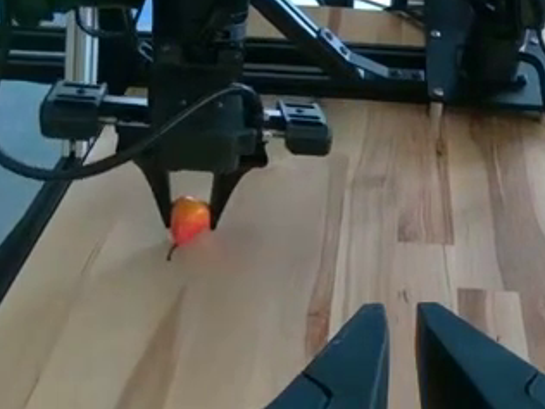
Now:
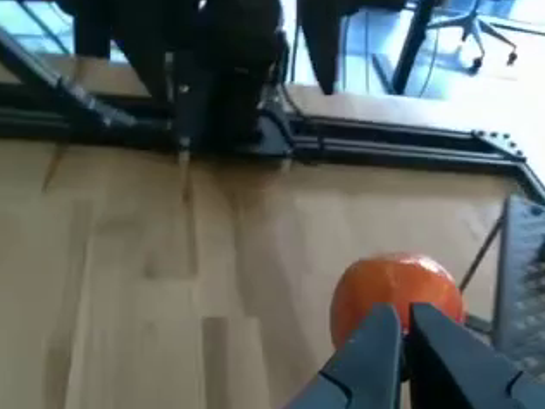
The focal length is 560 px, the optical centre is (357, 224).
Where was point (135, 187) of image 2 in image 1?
[388, 142]
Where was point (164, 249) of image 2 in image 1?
[418, 210]
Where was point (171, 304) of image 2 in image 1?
[426, 271]
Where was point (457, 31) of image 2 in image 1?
out of view
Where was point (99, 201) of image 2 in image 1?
[354, 156]
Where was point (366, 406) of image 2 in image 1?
on the gripper
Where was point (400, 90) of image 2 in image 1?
out of view
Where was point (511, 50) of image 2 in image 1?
out of view
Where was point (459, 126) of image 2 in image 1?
out of view
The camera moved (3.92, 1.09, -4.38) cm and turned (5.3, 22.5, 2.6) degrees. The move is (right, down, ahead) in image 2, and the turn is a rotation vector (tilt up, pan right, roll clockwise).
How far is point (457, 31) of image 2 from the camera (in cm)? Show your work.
Match in image 1: out of view, so can't triangulate
Estimated depth ≈ 362.4 cm
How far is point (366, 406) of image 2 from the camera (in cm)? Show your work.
Match in image 1: it moves with the camera, so can't triangulate
Estimated depth ≈ 6.5 cm
